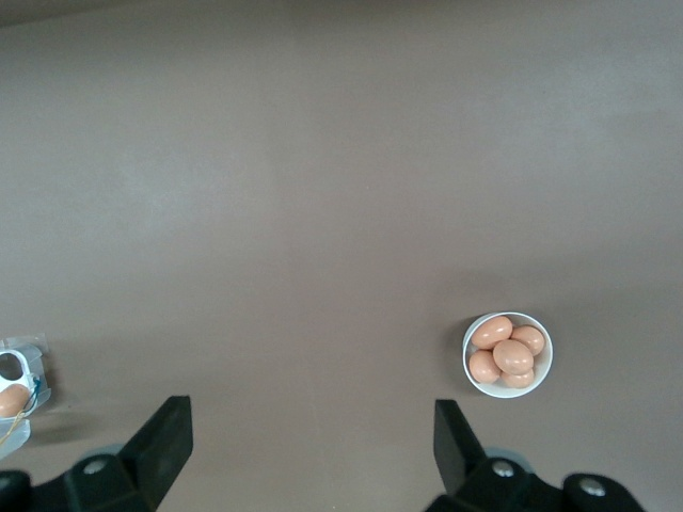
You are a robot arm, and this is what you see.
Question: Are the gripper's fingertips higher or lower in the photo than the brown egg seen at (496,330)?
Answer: lower

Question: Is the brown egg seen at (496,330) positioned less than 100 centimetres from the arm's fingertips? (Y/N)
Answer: Y

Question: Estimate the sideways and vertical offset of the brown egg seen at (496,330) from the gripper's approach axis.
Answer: right 21.5 centimetres and down 8.0 centimetres

